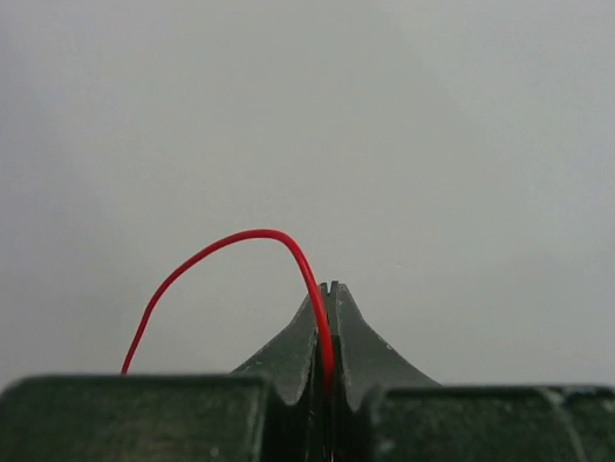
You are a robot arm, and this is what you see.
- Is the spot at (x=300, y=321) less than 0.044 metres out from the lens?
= No.
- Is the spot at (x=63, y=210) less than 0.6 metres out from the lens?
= Yes.
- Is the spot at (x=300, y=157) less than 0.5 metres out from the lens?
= Yes.
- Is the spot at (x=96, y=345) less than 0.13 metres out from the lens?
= No.
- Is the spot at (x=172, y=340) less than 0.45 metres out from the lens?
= Yes.
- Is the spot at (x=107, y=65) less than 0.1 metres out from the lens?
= No.
